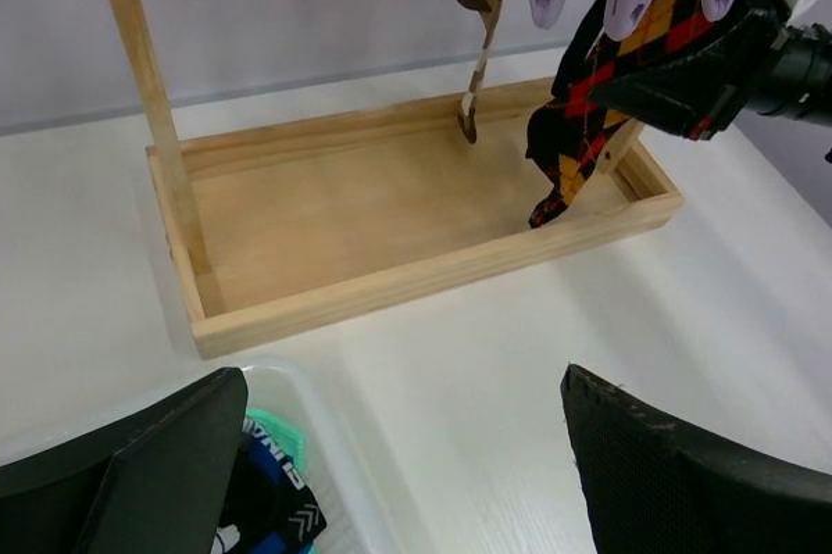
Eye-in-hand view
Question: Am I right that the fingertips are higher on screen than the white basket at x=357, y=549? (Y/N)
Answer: Y

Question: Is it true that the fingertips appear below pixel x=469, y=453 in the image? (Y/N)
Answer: N

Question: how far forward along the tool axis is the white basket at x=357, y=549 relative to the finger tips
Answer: 3cm

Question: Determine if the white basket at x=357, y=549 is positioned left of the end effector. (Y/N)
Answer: Y

